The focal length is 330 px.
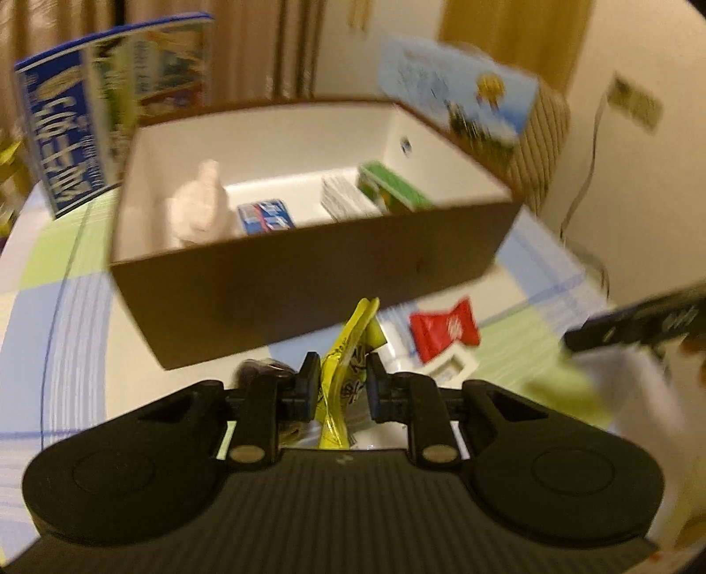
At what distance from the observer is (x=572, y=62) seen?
60.9 cm

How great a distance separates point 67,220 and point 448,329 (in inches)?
18.87

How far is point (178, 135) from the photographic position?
318 mm

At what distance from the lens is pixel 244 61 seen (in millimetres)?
1103

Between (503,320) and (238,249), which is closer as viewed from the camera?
(238,249)

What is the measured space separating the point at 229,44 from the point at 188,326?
136.2cm

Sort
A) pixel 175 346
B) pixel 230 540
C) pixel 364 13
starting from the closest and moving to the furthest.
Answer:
pixel 230 540 < pixel 175 346 < pixel 364 13

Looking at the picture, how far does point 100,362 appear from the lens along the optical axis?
0.217 m

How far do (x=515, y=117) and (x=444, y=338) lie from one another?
39.3 cm

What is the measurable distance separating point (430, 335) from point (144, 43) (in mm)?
474

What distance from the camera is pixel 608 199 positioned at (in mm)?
668

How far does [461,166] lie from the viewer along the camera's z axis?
341 mm

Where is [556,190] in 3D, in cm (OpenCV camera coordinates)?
(65.3, -27.7, 83.4)

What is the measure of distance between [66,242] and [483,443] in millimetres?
446

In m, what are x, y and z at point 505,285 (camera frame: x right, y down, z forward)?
(0.189, 0.006, 0.355)

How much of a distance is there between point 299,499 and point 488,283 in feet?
1.158

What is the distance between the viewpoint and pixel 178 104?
1.243ft

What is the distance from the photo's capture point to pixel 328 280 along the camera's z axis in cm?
23.3

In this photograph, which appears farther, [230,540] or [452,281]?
[452,281]

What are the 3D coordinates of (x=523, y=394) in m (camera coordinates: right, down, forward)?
(0.167, 0.106, 0.259)

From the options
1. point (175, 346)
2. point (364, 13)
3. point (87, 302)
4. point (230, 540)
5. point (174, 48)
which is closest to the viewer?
point (230, 540)

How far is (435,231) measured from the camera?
0.796ft

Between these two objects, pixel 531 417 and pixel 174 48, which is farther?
pixel 174 48
